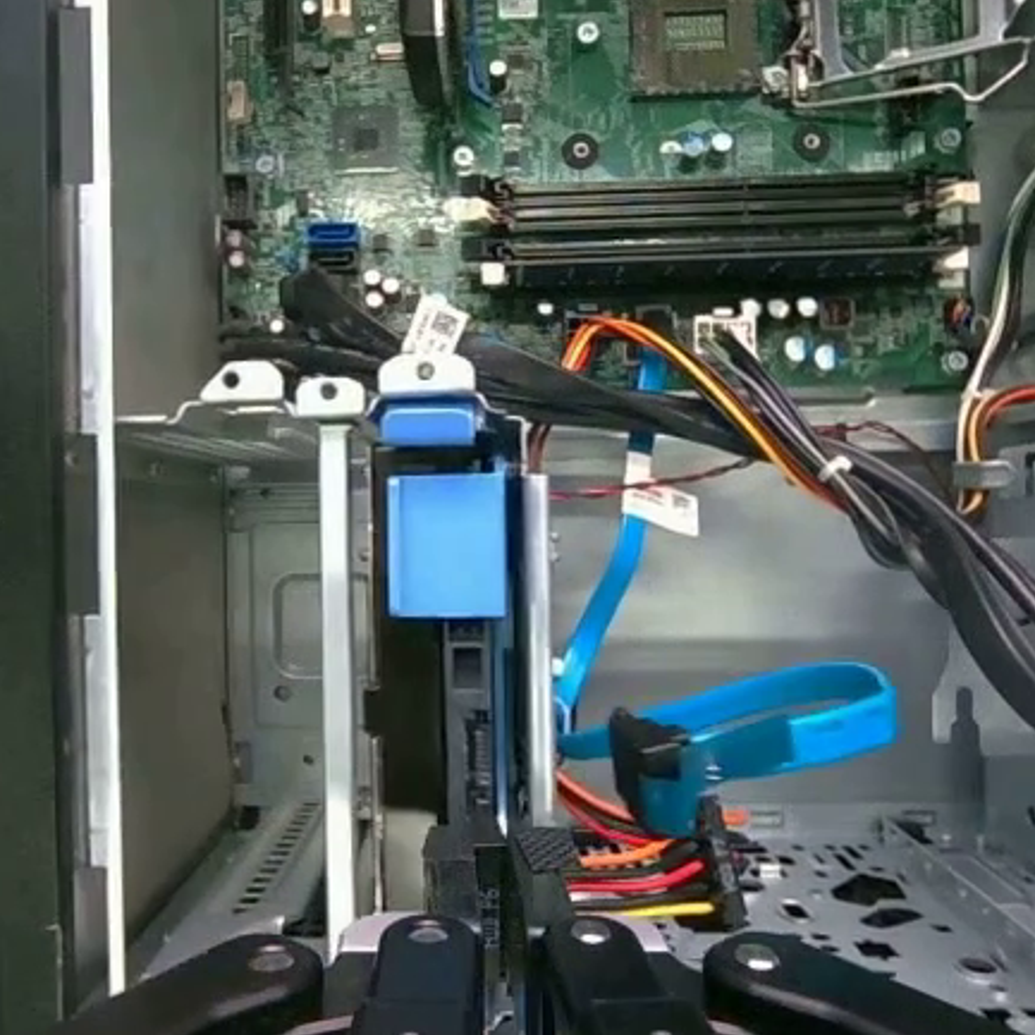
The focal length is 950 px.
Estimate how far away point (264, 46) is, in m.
0.32
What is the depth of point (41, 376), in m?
0.16
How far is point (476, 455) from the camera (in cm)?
18.0
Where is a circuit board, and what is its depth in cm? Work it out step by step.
Location: (572, 99)
Edges: (225, 155), (966, 155)
Size in the image = 966 − 225 = 741 px
Actual size ≈ 24.2 cm
Distance from the camera = focal length × actual size ÷ size in the image = 950 × 24.2 ÷ 741 = 31.0 cm
